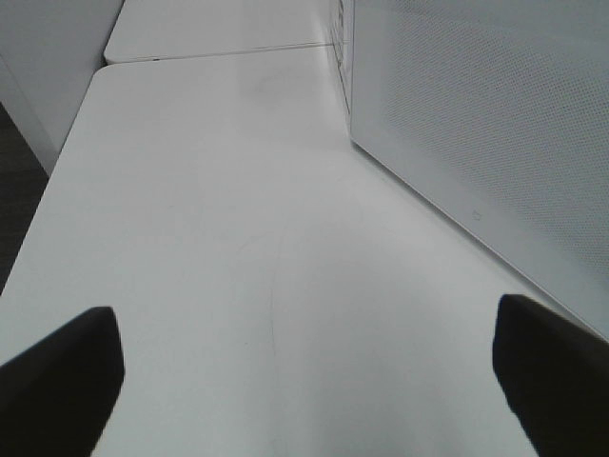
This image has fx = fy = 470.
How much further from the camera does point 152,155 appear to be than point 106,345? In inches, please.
around 17.9 inches
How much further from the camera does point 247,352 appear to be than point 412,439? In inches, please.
around 2.1 inches
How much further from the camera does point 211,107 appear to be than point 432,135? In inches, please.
around 8.1 inches
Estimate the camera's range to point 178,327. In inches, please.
around 15.8 inches
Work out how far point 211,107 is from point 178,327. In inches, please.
around 12.9 inches
